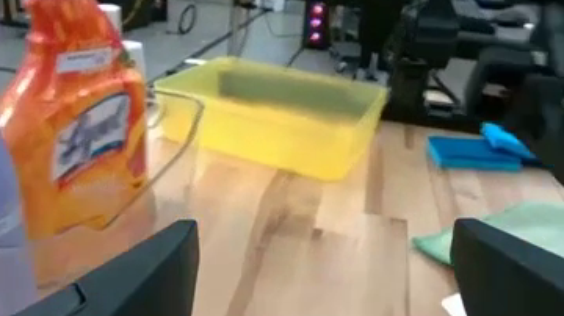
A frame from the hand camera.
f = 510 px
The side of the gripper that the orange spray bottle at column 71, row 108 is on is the left.
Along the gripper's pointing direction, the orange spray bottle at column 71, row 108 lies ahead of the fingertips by 22.6 cm.
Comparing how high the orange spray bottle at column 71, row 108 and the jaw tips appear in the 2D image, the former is higher.
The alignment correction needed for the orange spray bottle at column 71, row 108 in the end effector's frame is 15.1 cm to the left and 3.3 cm down.
